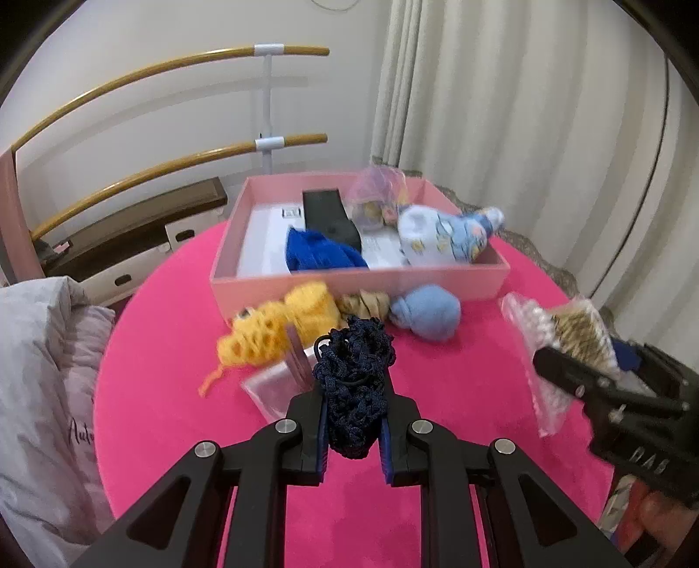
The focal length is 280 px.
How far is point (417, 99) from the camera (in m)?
1.177
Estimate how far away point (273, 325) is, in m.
0.199
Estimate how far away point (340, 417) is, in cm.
8.9
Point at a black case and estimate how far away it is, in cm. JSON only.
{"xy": [329, 214], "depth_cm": 35.9}
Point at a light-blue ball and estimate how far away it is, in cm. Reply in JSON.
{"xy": [426, 313], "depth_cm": 23.5}
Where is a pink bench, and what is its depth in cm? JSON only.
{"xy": [459, 393], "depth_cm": 21.4}
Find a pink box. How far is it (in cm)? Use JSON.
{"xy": [349, 280], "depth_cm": 24.1}
